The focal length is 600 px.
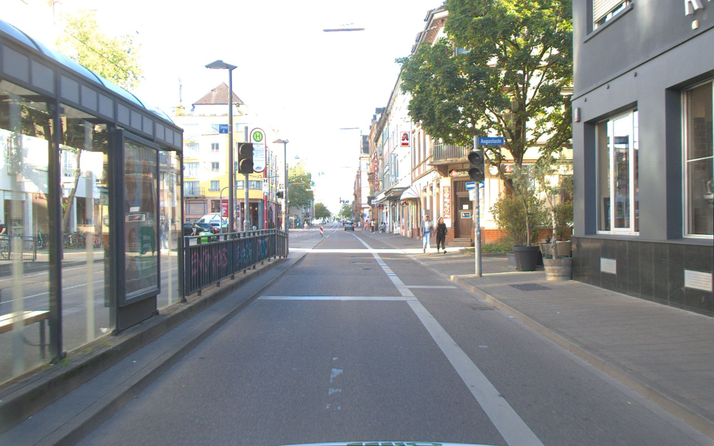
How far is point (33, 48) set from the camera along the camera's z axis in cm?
478

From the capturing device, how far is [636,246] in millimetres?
10676

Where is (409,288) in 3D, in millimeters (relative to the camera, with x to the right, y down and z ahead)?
(1049, 1465, 13344)

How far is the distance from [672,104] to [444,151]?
841 inches

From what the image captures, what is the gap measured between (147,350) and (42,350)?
1.59 meters

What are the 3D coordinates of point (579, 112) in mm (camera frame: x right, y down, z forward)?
(4764, -2243, 13216)

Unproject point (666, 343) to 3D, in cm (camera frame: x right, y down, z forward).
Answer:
(351, 136, 692)

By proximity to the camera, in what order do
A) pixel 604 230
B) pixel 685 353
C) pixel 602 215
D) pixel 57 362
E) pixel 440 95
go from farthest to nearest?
pixel 440 95 > pixel 602 215 > pixel 604 230 > pixel 685 353 > pixel 57 362

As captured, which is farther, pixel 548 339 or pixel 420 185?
pixel 420 185

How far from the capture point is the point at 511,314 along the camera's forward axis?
31.9ft

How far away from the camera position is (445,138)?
91.9 feet

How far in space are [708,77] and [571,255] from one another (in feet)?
19.1

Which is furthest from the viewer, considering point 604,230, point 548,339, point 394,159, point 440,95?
point 394,159

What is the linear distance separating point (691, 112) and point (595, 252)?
11.6 ft

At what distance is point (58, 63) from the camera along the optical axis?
5234 millimetres

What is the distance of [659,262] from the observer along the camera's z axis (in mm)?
10057

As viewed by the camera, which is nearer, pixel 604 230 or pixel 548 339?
pixel 548 339

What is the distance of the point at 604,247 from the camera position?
1242cm

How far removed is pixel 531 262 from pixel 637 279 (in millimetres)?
6399

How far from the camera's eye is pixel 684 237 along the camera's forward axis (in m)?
9.32

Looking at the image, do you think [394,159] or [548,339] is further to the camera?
[394,159]

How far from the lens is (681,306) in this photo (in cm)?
914

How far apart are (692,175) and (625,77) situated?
2351mm
